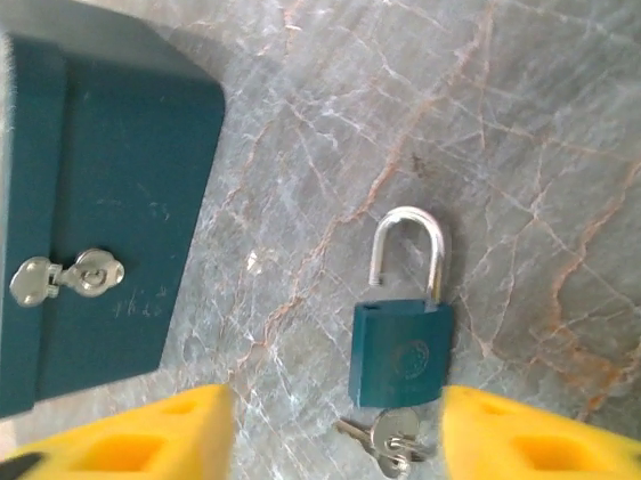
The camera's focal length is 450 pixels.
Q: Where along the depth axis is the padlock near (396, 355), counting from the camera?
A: 11.1 cm
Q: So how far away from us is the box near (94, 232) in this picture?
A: 18.0 cm
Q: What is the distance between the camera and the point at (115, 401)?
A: 31.2 cm
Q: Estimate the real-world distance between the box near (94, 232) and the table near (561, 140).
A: 16.7 cm
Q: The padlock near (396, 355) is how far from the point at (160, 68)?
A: 13.8 cm
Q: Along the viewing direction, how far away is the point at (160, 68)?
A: 17.1 cm
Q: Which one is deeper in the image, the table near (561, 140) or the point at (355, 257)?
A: the point at (355, 257)
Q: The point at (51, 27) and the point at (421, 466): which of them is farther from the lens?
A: the point at (51, 27)
